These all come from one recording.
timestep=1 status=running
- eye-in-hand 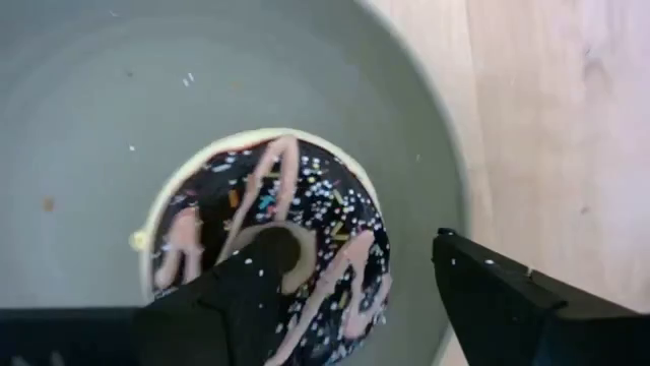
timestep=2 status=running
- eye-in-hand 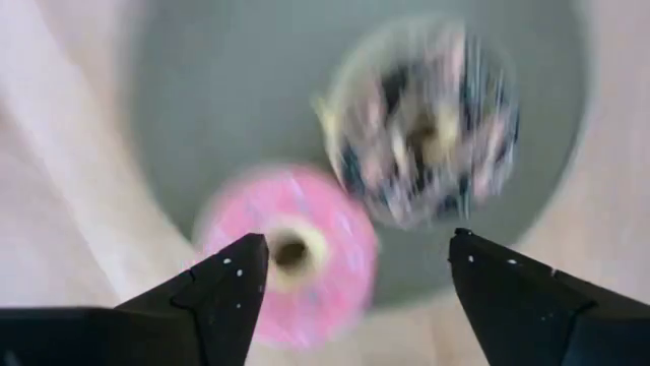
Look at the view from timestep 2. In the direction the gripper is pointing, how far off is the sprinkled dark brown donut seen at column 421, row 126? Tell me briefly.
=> The sprinkled dark brown donut seen at column 421, row 126: 2.0 in.
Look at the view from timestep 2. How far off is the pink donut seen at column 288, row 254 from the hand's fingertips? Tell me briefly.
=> The gap is 2.2 in.
